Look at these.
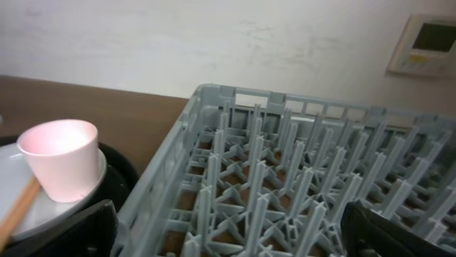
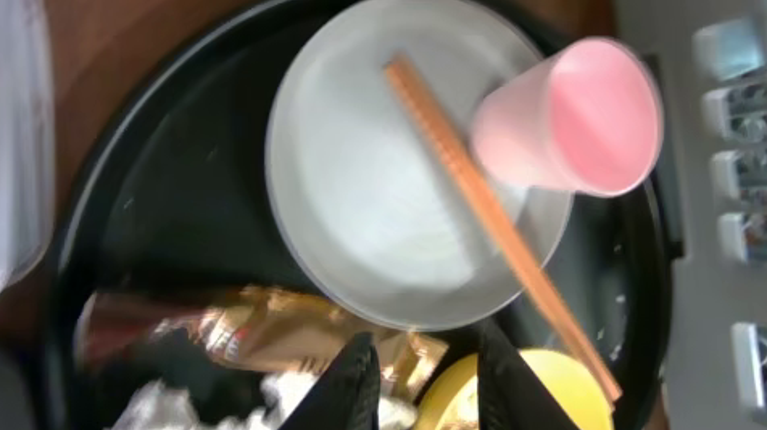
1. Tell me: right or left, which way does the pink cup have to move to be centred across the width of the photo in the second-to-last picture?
Right.
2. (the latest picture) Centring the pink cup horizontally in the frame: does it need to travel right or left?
Left.
